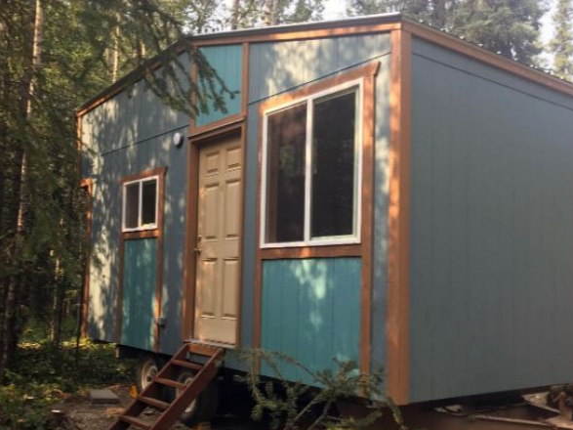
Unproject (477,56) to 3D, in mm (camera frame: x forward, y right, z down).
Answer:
(4983, 1468, -1218)

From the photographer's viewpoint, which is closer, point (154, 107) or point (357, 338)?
point (357, 338)

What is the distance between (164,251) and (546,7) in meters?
16.6

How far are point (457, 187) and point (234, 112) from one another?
2.33m

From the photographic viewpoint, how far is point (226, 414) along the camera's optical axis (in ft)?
22.7

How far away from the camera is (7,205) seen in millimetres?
9227

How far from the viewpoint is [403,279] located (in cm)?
430

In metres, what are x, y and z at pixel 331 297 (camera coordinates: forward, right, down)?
(4.80, 0.33, 0.61)

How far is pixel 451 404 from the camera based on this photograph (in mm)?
4801

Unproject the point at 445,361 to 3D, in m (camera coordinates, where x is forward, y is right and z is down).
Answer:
(4.55, 1.12, 1.02)

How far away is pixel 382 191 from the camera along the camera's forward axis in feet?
14.6

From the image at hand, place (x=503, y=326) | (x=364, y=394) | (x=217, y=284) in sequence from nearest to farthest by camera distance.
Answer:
(x=364, y=394) < (x=503, y=326) < (x=217, y=284)

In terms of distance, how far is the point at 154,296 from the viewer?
738 centimetres

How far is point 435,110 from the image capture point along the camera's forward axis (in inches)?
184

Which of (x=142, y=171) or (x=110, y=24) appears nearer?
(x=110, y=24)

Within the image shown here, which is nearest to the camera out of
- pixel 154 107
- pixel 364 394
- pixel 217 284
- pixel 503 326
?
pixel 364 394

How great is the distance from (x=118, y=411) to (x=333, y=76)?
15.5ft

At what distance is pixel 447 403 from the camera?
4.76 metres

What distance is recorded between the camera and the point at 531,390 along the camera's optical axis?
5329 millimetres

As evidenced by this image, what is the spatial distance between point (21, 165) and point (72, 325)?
580cm

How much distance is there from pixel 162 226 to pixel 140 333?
53.3 inches

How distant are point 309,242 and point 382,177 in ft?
2.82

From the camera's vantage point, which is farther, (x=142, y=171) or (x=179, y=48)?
(x=142, y=171)
